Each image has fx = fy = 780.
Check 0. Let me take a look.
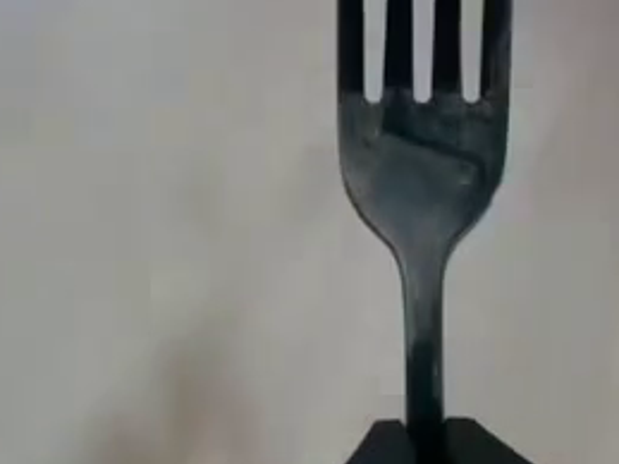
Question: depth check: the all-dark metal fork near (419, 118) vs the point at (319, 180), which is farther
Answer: It would be the point at (319, 180).

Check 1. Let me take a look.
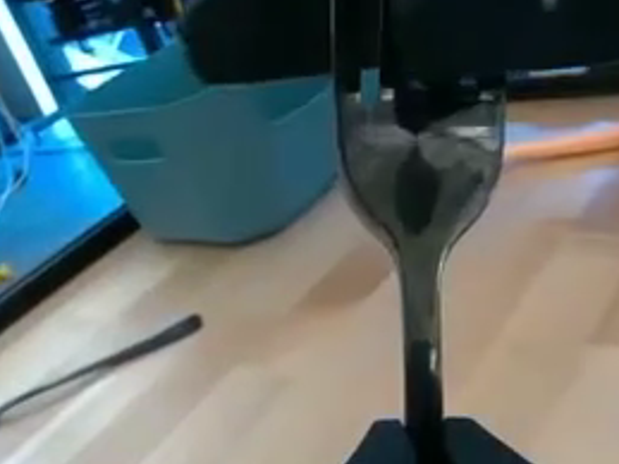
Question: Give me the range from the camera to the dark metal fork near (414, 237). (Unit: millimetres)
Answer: The depth is 102 mm.

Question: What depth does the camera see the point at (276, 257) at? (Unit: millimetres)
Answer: Looks like 551 mm.

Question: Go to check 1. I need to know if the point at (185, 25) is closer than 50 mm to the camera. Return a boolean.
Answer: false

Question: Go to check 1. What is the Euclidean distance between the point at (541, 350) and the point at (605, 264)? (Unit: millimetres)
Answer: Estimated: 78 mm.

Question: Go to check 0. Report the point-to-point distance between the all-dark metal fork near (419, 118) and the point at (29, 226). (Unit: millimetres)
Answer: approx 117 mm

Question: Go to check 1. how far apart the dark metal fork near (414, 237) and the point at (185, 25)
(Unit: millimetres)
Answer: About 50 mm apart.

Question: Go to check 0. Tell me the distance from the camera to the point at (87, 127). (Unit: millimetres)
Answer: Depth: 200 mm.

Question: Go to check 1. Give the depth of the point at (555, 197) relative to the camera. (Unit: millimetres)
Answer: The depth is 496 mm.

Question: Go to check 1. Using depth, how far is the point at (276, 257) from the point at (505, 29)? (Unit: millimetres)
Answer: Straight line: 454 mm.

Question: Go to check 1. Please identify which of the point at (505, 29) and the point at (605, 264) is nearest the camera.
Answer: The point at (505, 29) is closest.

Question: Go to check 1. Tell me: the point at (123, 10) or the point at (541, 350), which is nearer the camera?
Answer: The point at (541, 350) sits closer.

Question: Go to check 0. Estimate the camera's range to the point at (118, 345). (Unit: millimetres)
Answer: That's 172 mm.

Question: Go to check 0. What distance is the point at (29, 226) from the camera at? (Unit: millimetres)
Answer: I'd say 187 mm.

